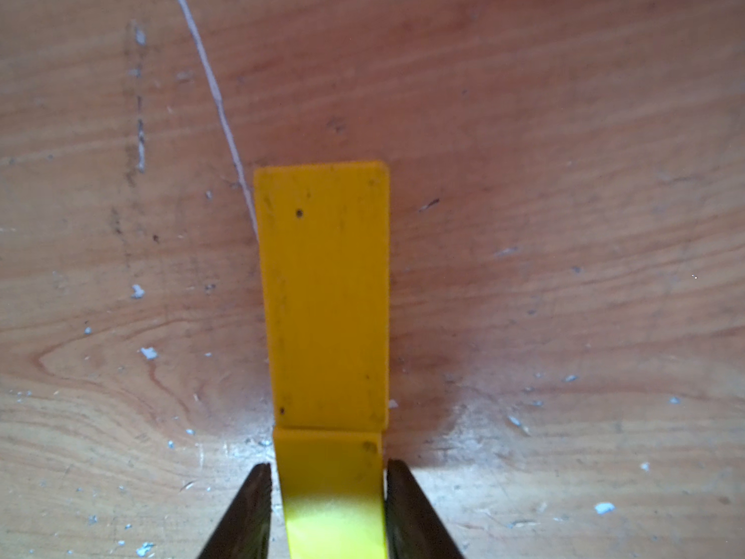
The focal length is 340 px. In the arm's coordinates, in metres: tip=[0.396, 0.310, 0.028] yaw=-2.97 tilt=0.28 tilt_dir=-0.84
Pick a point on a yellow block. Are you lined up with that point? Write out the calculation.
Yellow block: pixel (322, 470)
Going straight down, the gripper lands at: (333, 481)
Gap right in the picture ≈ -0.002 m
Gap up in the picture ≈ 0.012 m
Picture right, in the arm's axes = (cos(yaw), sin(yaw)) = (cos(-2.97), sin(-2.97)) = (-0.985, -0.171)
Picture up, in the arm's axes = (-sin(yaw), cos(yaw)) = (0.171, -0.985)
Move = gap right × picture right + gap up × picture up = -0.002 × (-0.985, -0.171) + 0.012 × (0.171, -0.985) = (0.004, -0.011) m
Goal = tip + move = (0.396, 0.310) + (0.004, -0.011) = (0.400, 0.299) m
Length of the move = √(0.004² + (-0.011)²) = 0.012 m
Lined up (within 0.02 m)? 0.012 < 0.02, so yes
